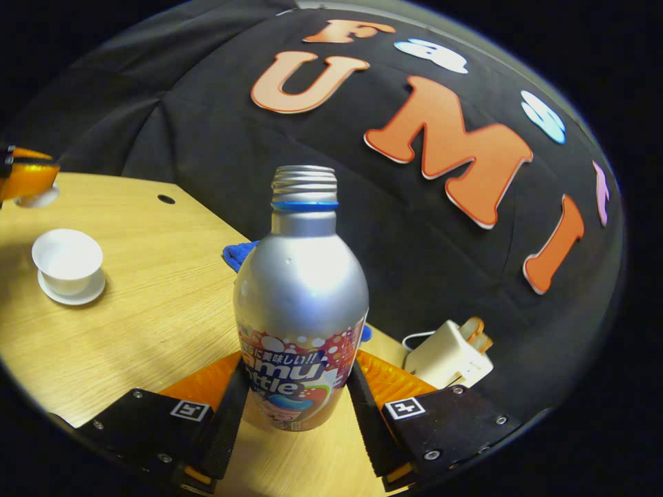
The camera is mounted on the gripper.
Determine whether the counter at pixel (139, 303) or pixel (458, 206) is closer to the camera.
counter at pixel (139, 303)
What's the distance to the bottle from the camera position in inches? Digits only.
3.0
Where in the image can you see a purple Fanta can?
Not in view.
